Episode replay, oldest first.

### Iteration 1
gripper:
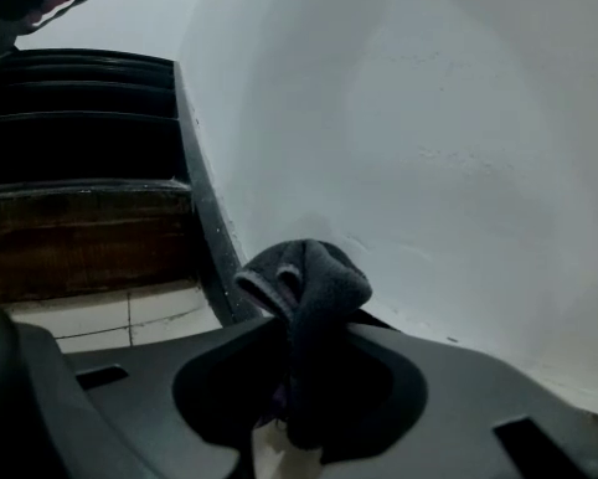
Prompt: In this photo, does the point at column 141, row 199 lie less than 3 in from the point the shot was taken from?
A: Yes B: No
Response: B

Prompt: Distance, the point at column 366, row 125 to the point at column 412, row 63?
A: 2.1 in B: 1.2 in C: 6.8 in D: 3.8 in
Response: A

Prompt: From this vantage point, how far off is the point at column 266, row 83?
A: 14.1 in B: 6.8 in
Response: B

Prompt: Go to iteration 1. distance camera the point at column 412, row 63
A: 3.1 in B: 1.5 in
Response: A


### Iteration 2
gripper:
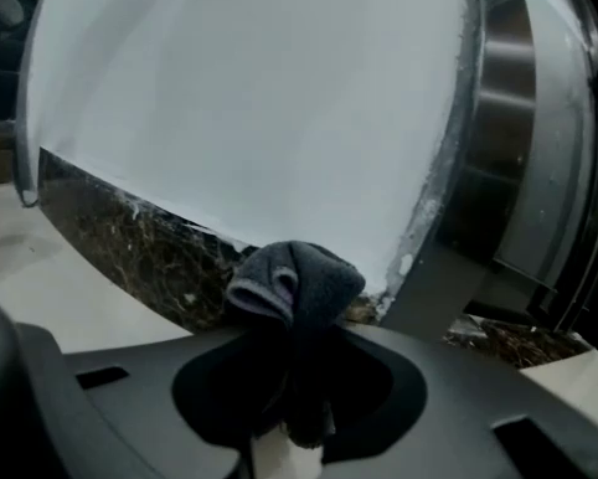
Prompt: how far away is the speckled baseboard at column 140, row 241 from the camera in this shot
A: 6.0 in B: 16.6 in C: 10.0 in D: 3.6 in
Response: A

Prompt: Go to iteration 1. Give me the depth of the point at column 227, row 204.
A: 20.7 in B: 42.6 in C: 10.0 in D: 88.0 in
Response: C

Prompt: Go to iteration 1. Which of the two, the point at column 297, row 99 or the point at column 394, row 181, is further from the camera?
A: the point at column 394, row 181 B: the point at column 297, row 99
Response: B

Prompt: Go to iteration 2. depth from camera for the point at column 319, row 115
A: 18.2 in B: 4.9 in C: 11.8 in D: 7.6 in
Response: B

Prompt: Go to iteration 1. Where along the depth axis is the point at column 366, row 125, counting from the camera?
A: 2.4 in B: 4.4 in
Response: B

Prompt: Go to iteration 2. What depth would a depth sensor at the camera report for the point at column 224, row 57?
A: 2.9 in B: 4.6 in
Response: B

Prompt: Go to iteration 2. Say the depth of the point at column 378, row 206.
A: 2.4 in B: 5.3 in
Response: B

